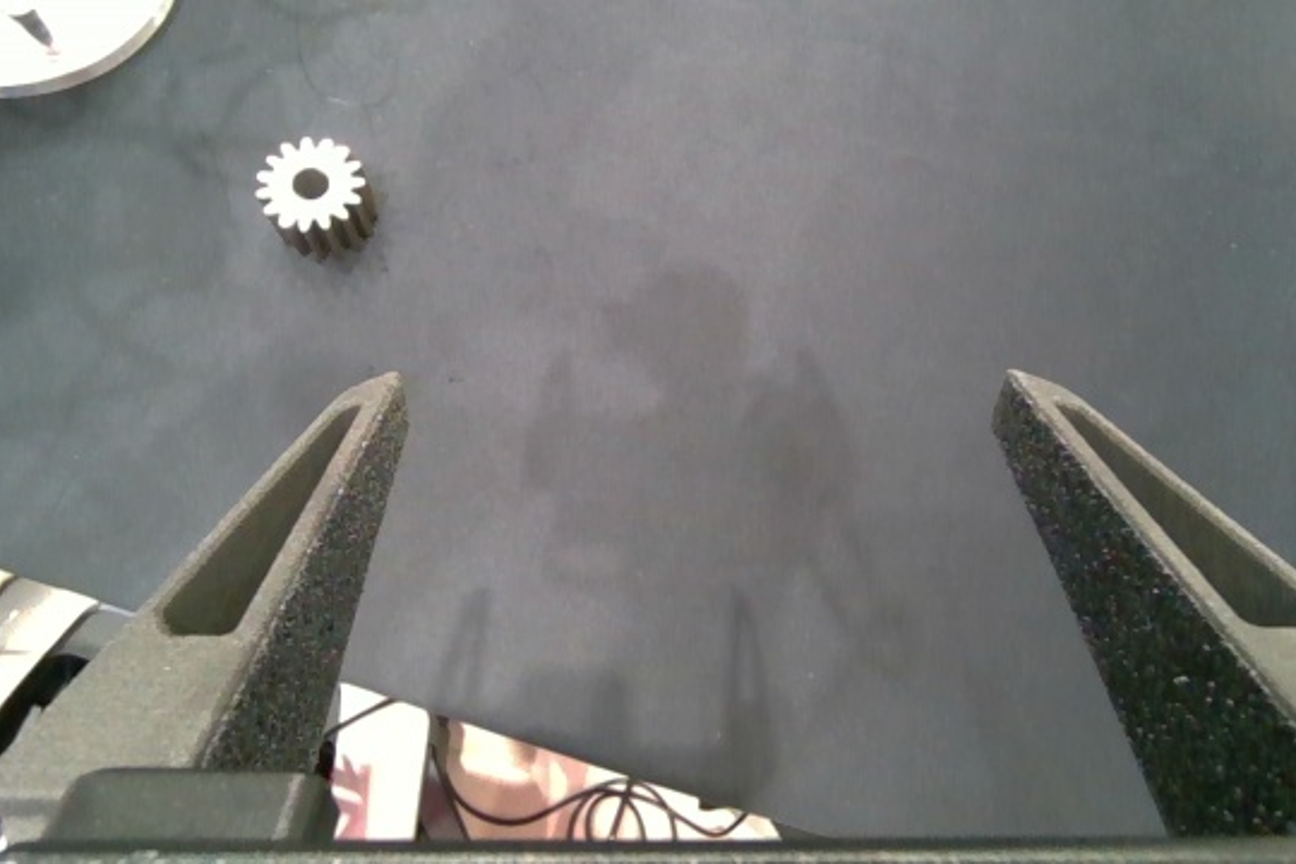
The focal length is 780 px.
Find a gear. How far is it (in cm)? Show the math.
Location: (318, 193)
Edge pixels: (274, 227), (358, 167)
Span in the image = √((358 − 274)² + (227 − 167)²) = 103 px
True span ≈ 4.1 cm
Distance from the camera = focal length × true span / span in the image = 780 × 4.1 / 103 = 31.0 cm
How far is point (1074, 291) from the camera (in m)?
0.357
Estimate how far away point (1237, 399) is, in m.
0.351
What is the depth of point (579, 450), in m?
0.319
